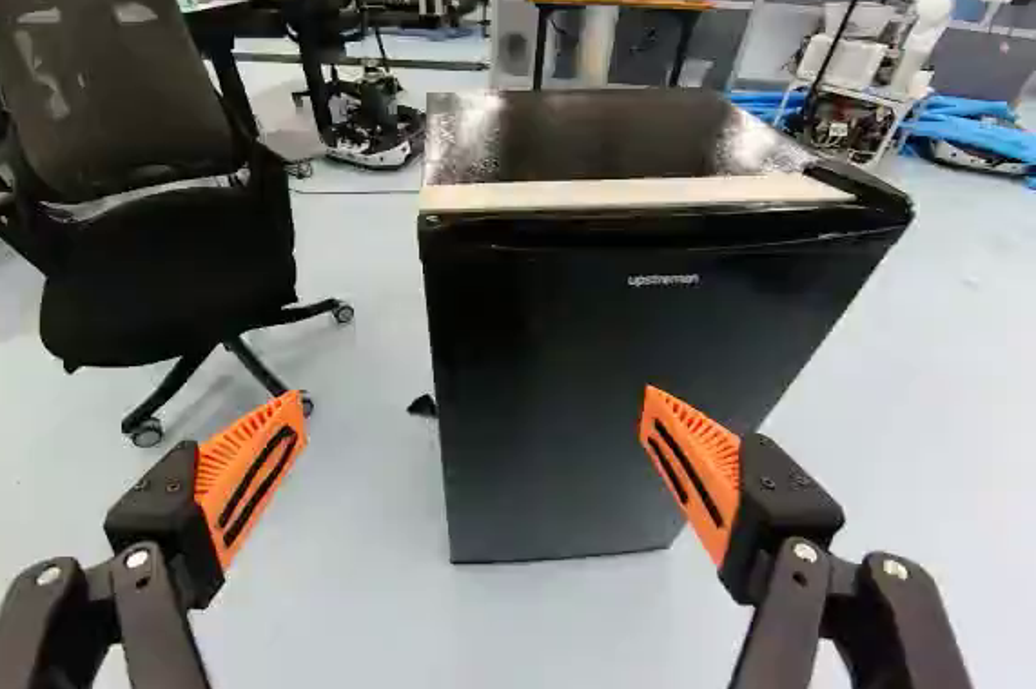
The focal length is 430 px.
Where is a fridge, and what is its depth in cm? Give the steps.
Location: (601, 352)
Opposite edges: (429, 324), (833, 324)
Size in pixels = 833 - 429 = 404 px
Real size ~ 44.0 cm
Distance = focal length * real size / size in pixels = 430 * 44.0 / 404 = 46.8 cm
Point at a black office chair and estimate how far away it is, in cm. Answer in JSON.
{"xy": [146, 198], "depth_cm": 95.9}
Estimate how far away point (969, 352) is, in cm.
129.5
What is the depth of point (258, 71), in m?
3.908
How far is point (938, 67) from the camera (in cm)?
241.9
